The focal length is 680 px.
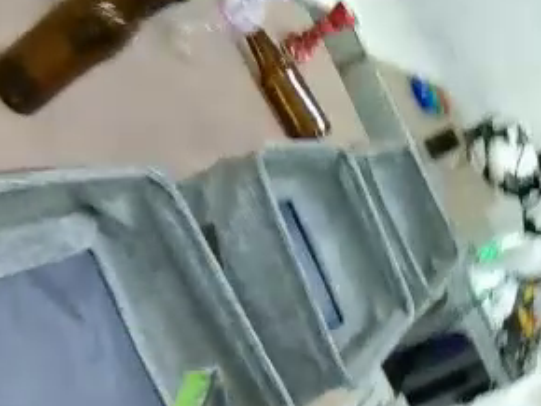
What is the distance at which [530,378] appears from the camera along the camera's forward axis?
3.214 feet

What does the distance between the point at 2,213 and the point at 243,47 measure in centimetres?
58.9

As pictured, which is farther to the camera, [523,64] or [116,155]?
[523,64]

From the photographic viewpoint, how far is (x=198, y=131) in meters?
0.723

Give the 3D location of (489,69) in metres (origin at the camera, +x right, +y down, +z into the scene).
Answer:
(1.195, -0.740, 3.539)

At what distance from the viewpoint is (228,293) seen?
19.29 inches

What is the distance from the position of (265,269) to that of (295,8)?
31.10 inches

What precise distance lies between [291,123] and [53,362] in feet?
1.954

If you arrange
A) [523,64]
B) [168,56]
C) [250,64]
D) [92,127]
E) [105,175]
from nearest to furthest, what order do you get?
[105,175] → [92,127] → [168,56] → [250,64] → [523,64]

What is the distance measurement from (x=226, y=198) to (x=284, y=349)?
0.131m

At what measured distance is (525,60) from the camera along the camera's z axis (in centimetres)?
343.9

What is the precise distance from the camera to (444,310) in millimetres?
2111

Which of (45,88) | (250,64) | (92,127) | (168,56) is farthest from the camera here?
(250,64)

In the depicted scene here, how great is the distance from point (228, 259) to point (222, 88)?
1.070 feet

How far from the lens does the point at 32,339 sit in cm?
40.7

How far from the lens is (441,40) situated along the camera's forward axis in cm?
363.6

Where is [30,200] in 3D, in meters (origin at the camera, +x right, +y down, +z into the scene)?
(-0.147, -0.001, 0.397)

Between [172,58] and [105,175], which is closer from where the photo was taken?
[105,175]

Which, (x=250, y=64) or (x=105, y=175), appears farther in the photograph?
(x=250, y=64)

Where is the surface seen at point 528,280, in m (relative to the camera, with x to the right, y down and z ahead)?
(0.807, 0.248, 2.011)

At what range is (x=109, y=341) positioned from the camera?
465 millimetres

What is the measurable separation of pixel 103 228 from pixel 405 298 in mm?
412

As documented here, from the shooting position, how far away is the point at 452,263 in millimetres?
1074
